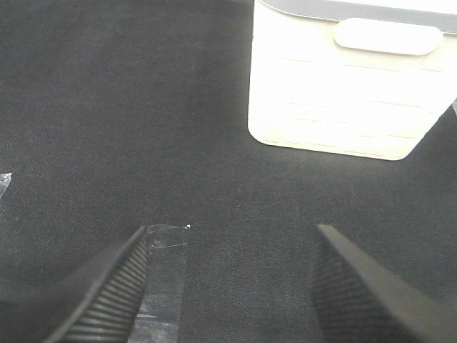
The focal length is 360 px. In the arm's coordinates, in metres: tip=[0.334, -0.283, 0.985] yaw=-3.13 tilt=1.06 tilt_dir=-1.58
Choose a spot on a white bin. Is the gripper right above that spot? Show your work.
White bin: at (335, 93)
Going straight down, the gripper lands: below the picture
Offset right in the picture ≈ 0.124 m
Offset up in the picture ≈ 0.244 m
Picture right, in the arm's axes = (cos(yaw), sin(yaw)) = (cos(-3.13), sin(-3.13)) = (-1.000, -0.012)
Picture up, in the arm's axes = (-sin(yaw), cos(yaw)) = (0.012, -1.000)
Move = offset right × picture right + offset up × picture up = 0.124 × (-1.000, -0.012) + 0.244 × (0.012, -1.000) = (-0.121, -0.245) m
Goal = tip + move = (0.334, -0.283) + (-0.121, -0.245) = (0.213, -0.528) m
Length of the move = √((-0.121)² + (-0.245)²) = 0.273 m
Lined up (within 0.02 m)? 0.273 ≥ 0.02, so no
